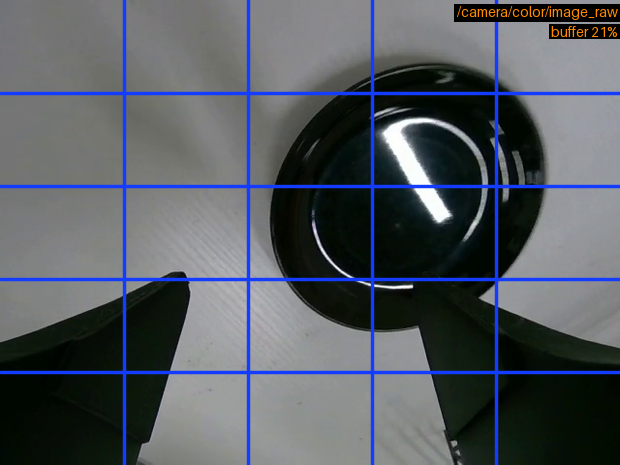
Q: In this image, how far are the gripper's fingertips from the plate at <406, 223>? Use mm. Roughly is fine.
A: 87 millimetres
